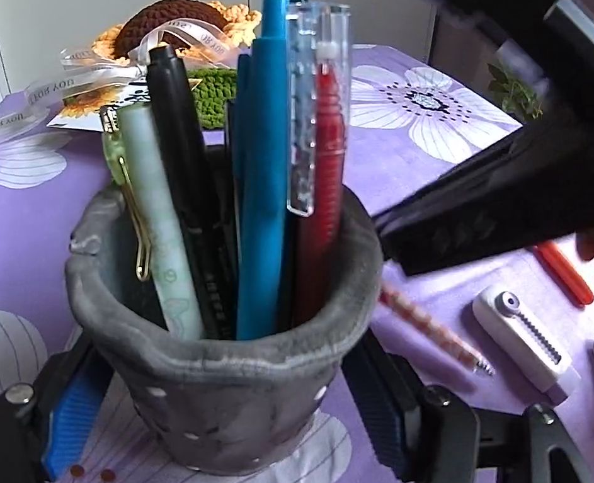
Q: depth from camera for the purple-clothed desk at (x=407, y=160)
Give it in cm.
A: 30.4 centimetres
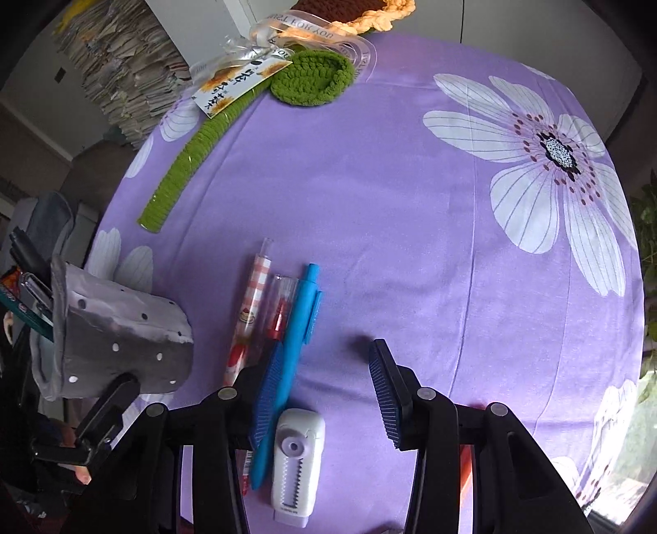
Q: depth from camera for the spot at (x=187, y=421)
Give it in cm.
A: 6.5 centimetres
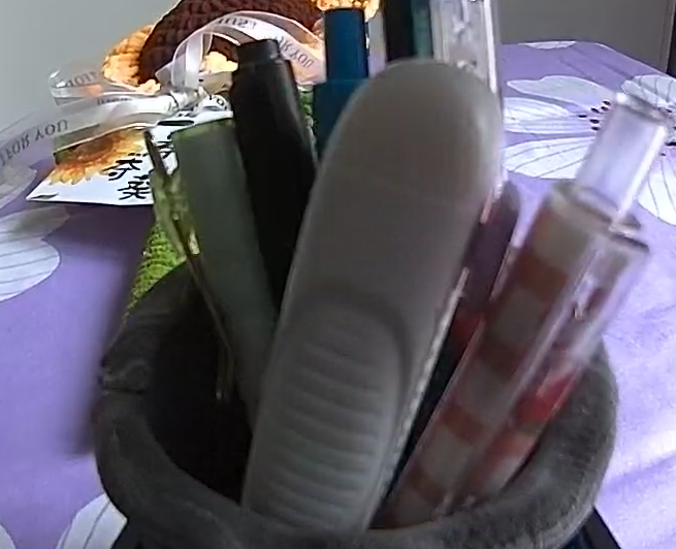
Q: depth from camera for the spot at (x=95, y=27)
Give it in cm.
A: 68.2 centimetres
